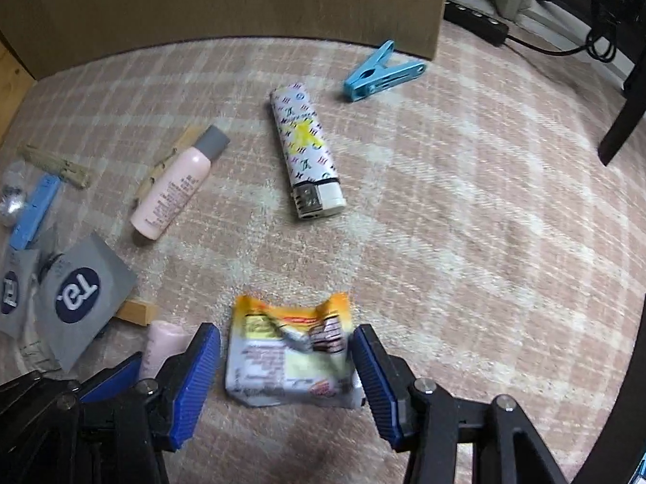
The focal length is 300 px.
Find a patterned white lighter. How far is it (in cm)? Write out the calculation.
Position in the image: (306, 154)
Edges: (282, 157), (327, 145)
Apparent span = √((327 - 282)² + (157 - 145)²) = 47 px
True span ≈ 2.3 cm
Depth = focal length · true span / apparent span = 300 · 2.3 / 47 = 14.7 cm
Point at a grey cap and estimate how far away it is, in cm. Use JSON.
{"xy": [212, 142], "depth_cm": 15.8}
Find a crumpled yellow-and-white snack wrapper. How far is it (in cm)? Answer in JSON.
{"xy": [292, 355], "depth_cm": 12.7}
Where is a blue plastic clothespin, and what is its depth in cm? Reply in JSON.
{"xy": [380, 72], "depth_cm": 14.0}
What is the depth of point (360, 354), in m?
0.108
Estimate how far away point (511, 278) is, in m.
0.118
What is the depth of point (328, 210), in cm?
13.7
